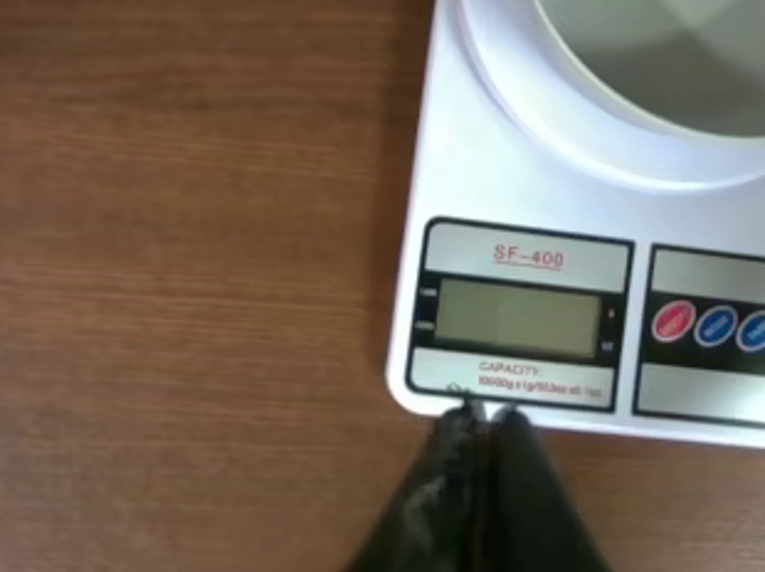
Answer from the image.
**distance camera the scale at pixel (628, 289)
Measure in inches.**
Roughly 10.3 inches from the viewpoint.

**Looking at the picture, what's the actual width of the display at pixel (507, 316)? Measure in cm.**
1.9 centimetres

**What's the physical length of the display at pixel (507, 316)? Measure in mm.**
Roughly 51 millimetres.

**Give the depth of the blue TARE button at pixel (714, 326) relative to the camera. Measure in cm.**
About 26.3 centimetres from the camera.

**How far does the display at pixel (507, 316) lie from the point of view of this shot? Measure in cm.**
I'd say 25.6 centimetres.

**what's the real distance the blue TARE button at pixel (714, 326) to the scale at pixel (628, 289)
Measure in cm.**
Best guess: 3.2 centimetres.

